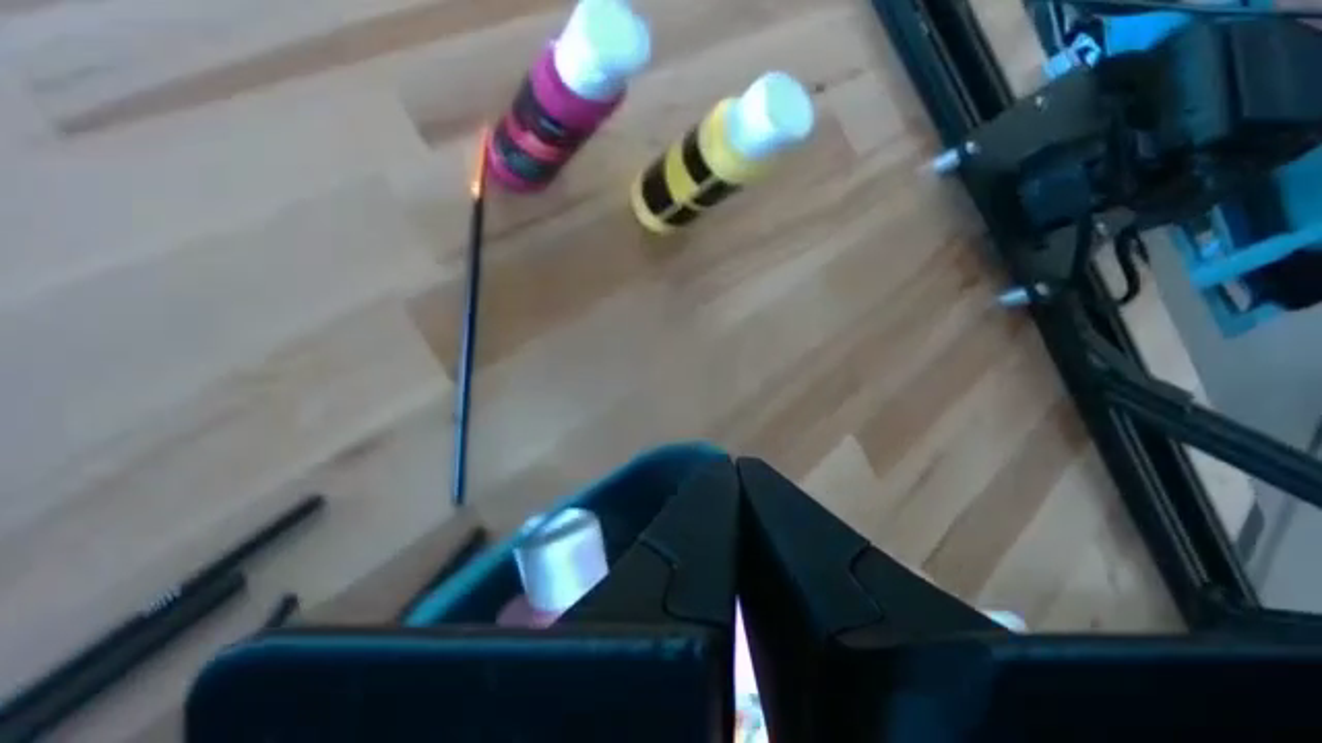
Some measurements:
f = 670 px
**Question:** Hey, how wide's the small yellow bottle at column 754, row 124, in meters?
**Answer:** Something like 0.030 m.

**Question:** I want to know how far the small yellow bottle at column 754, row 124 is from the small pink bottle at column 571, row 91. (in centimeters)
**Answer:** I get 7.0 cm.

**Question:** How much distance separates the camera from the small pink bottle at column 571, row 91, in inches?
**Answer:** Estimated at 9.1 in.

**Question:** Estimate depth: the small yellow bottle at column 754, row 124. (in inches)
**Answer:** It's about 10.0 in away.

